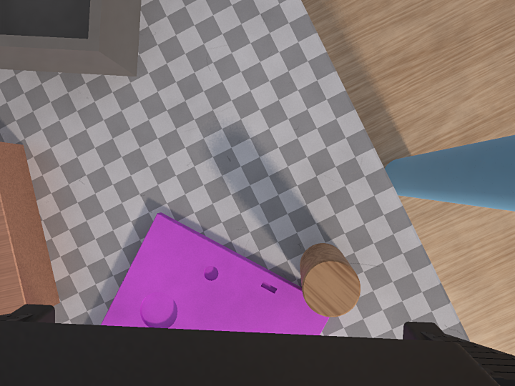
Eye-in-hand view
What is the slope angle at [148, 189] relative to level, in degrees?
0 degrees
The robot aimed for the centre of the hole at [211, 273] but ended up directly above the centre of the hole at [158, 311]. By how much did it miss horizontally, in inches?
2.0 inches
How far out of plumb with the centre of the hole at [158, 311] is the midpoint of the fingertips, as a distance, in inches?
3.8 inches
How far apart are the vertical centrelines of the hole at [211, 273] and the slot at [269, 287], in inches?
1.8 inches
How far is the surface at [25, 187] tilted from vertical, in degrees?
0 degrees
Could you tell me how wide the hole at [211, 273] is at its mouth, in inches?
0.4 inches
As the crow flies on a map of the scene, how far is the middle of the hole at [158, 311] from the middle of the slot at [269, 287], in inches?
3.4 inches
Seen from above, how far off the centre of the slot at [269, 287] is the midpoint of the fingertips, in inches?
1.3 inches
